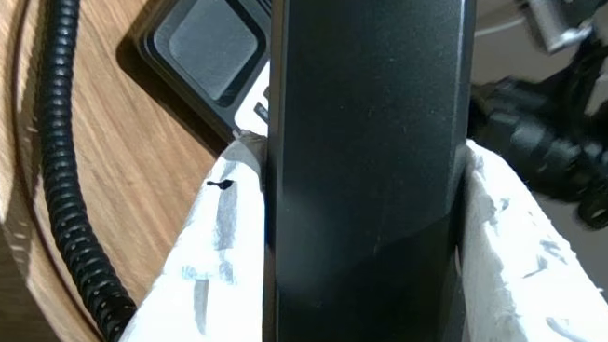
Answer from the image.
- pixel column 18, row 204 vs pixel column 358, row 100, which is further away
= pixel column 18, row 204
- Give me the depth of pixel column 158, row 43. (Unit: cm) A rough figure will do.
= 33
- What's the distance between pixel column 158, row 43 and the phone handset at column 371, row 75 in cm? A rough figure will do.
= 24
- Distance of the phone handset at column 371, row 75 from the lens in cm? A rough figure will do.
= 12
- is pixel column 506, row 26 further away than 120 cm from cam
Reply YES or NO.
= NO
